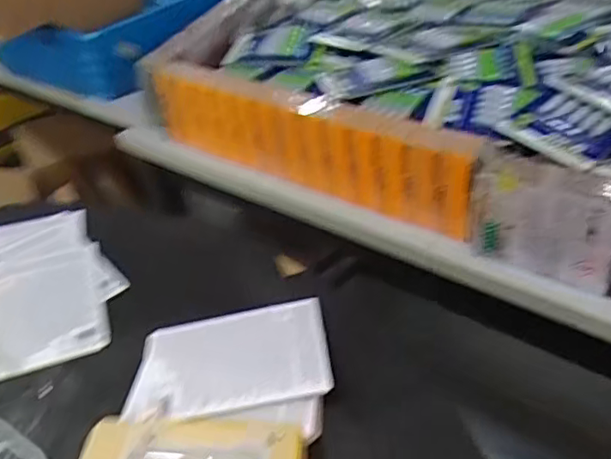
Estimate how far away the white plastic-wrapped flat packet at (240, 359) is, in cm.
54.6
